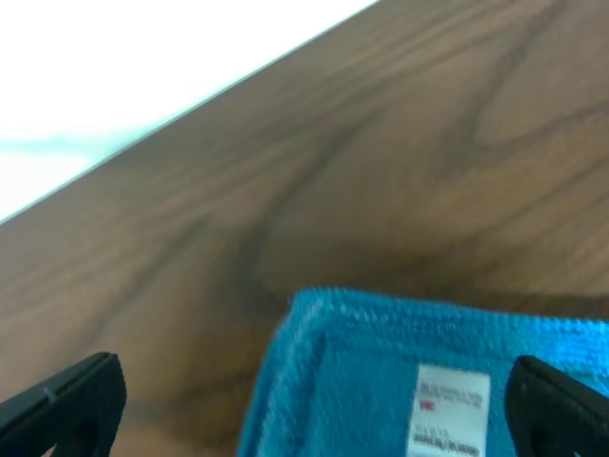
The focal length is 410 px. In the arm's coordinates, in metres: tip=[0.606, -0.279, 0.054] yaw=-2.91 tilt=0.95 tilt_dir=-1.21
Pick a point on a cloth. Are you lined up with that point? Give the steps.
Cloth: pixel (358, 370)
Going straight down, the gripper lands at: (332, 396)
Error right in the picture ≈ 0.009 m
Error up in the picture ≈ 0.008 m
Picture right, in the arm's axes = (cos(yaw), sin(yaw)) = (cos(-2.91), sin(-2.91)) = (-0.973, -0.230)
Picture up, in the arm's axes = (-sin(yaw), cos(yaw)) = (0.230, -0.973)
Move = error right × picture right + error up × picture up = 0.009 × (-0.973, -0.230) + 0.008 × (0.230, -0.973) = (-0.007, -0.010) m
Target = tip + move = (0.606, -0.279) + (-0.007, -0.010) = (0.599, -0.289) m
Length of the move = √((-0.007)² + (-0.010)²) = 0.012 m
Lined up (within 0.02 m)? 0.012 < 0.02, so yes
